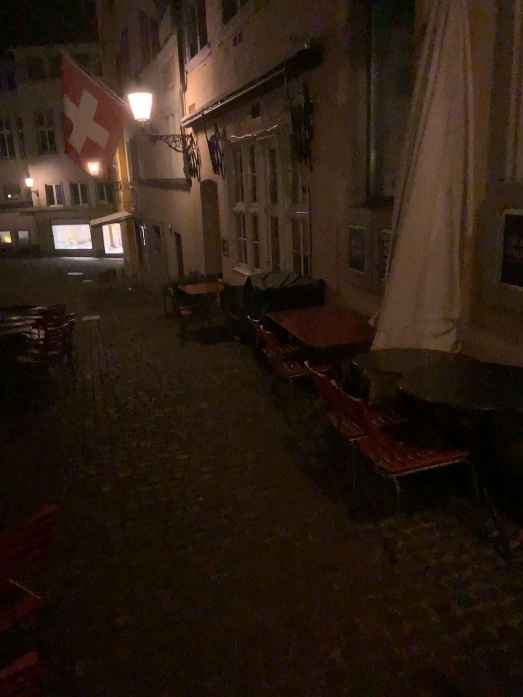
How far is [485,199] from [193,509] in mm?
2489

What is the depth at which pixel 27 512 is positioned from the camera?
346 centimetres

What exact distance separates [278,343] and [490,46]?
2447mm

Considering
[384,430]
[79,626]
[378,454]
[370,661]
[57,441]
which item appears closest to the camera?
[370,661]

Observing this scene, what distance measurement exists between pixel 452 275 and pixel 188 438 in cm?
228

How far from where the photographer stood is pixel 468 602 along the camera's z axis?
2.30 meters

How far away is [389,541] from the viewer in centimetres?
276

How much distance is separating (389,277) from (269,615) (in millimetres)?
2150

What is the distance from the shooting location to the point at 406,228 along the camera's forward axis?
12.1ft

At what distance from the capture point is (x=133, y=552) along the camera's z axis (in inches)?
115

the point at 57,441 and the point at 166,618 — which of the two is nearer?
the point at 166,618

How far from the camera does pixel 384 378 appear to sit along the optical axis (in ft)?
10.8

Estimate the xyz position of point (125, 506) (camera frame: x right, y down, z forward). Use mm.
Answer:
(-801, 983, 3441)

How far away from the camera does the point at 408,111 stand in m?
3.65

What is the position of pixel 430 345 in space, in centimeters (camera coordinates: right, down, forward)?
(111, 3, 379)

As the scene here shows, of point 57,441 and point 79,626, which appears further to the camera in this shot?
point 57,441

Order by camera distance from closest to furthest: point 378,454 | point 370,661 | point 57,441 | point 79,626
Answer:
point 370,661
point 79,626
point 378,454
point 57,441

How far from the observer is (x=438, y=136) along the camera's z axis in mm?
3549

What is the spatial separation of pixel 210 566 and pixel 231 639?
54 centimetres

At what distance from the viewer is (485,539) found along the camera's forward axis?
8.95ft

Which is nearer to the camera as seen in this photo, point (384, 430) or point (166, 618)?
point (166, 618)

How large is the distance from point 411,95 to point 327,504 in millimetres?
2546

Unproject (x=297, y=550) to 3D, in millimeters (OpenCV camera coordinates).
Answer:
(175, 1004, 2783)
